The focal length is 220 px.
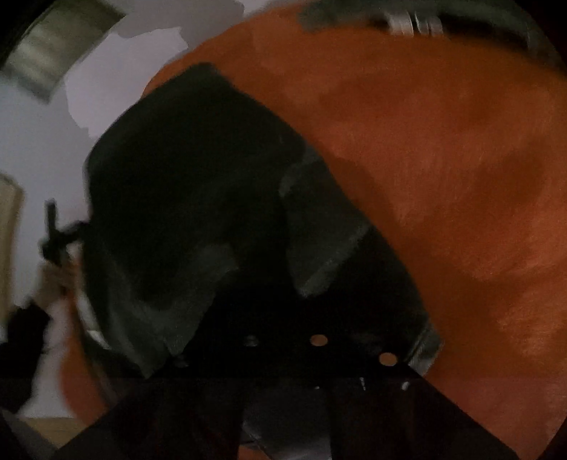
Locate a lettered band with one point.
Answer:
(410,20)

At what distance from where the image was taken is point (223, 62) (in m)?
0.30

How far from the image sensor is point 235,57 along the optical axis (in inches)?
11.12

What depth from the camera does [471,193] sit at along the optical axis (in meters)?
0.11

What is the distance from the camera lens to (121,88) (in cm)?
58.5

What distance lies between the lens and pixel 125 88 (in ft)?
1.98

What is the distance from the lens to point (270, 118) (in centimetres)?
18.1
